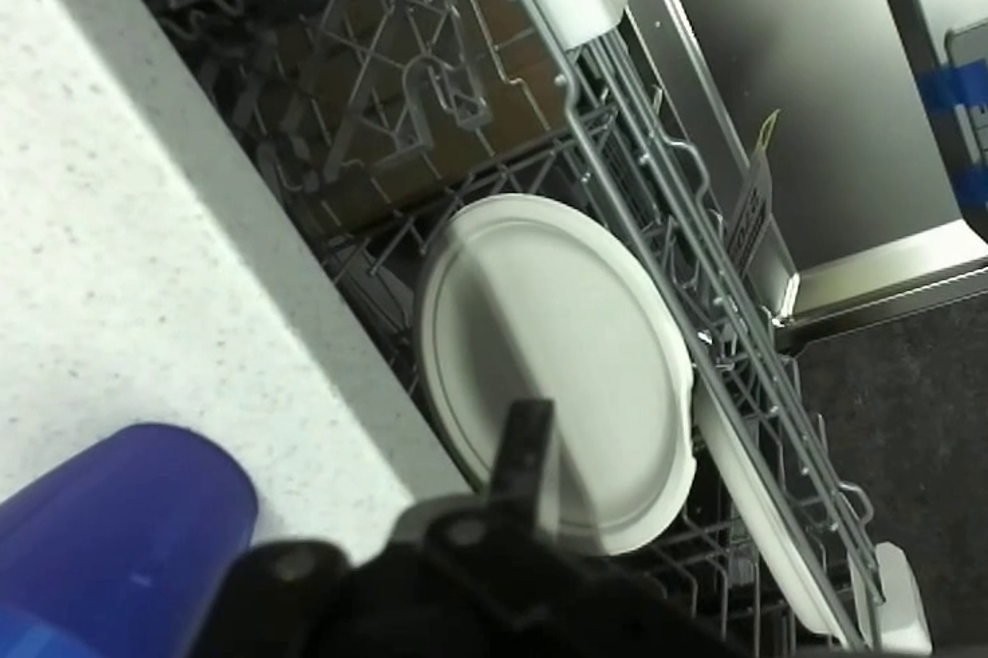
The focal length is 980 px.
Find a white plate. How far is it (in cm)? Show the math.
Pixel: (544, 320)
Edge pixels: (478, 203), (637, 547)
Size in the image = √((637 − 478)² + (547 − 203)²) = 379 px
True size ≈ 17.5 cm
Distance = focal length × true size / size in the image = 980 × 17.5 / 379 = 45.3 cm
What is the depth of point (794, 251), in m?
0.978
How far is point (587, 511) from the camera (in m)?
0.479
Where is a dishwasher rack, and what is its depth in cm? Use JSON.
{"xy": [401, 93], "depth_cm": 39.7}
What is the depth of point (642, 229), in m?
0.424
